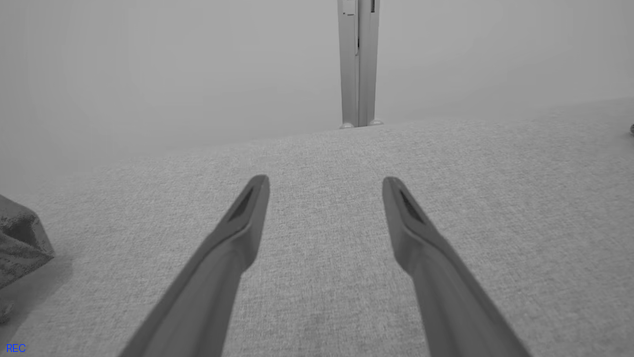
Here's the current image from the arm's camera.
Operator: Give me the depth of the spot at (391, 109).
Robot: About 657mm from the camera.
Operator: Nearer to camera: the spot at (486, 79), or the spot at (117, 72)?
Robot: The spot at (117, 72), I think.
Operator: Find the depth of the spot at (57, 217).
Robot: Around 245mm.
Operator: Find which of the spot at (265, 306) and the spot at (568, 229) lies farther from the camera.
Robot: The spot at (568, 229) sits farther back.
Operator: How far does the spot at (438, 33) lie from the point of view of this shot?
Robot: It's about 568mm away.
